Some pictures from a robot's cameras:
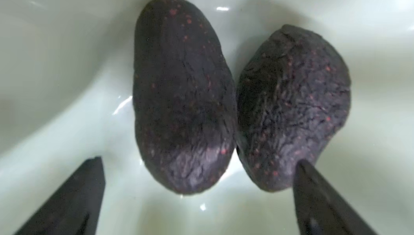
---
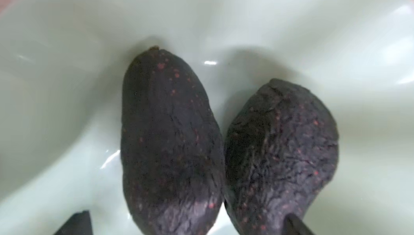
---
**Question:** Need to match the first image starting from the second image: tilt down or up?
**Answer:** down

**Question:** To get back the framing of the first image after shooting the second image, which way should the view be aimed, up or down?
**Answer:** down

